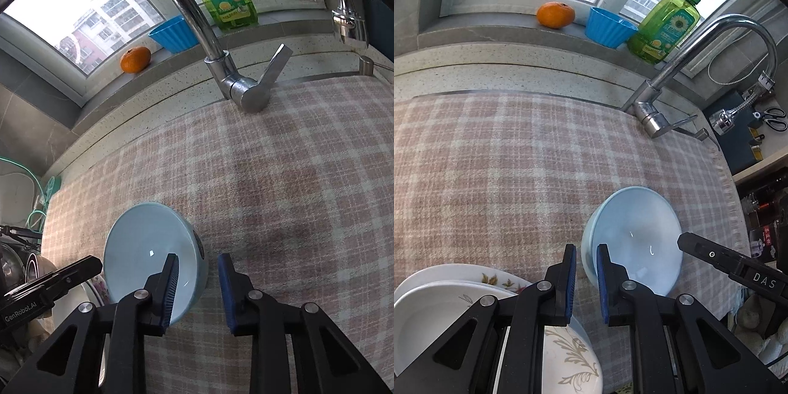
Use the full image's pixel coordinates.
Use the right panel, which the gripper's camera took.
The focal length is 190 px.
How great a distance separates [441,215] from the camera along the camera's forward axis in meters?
0.132

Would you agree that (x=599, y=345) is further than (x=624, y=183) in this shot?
No

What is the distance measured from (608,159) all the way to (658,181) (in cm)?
8.9

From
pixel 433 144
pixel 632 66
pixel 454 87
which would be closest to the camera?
pixel 433 144

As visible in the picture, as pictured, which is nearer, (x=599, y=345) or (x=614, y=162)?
(x=599, y=345)

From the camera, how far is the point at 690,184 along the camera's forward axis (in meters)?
0.318

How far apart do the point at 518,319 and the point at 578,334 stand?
0.070m

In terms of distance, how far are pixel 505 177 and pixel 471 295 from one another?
0.383 ft

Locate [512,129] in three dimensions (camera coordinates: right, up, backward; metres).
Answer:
(-0.090, 0.078, -0.194)

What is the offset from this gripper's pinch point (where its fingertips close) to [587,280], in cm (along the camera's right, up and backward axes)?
(0.1, -4.6, -4.5)

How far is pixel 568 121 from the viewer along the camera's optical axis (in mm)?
236

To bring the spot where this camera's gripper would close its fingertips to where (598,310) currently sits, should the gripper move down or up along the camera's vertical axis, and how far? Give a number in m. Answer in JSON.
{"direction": "down", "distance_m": 0.078}

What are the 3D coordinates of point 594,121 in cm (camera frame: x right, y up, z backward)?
(0.5, 11.0, -25.7)

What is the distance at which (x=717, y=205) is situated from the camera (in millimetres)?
353

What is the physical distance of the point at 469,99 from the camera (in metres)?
0.184

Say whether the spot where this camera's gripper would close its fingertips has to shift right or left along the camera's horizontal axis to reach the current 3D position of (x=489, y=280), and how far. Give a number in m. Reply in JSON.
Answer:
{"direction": "left", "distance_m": 0.073}

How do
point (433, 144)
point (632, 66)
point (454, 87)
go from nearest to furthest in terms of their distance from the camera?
point (433, 144)
point (454, 87)
point (632, 66)

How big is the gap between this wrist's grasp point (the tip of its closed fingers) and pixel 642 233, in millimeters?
61

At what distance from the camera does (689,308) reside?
0.189 ft

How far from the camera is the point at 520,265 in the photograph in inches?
6.01

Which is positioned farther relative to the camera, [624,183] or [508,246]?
[624,183]

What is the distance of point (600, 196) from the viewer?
21.5 cm

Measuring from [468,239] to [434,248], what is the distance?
37 mm

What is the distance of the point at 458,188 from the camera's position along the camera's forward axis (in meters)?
0.148

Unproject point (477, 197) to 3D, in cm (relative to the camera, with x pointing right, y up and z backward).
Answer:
(-10.7, 0.0, -15.3)

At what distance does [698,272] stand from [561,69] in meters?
0.468

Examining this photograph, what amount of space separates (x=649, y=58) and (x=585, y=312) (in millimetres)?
506
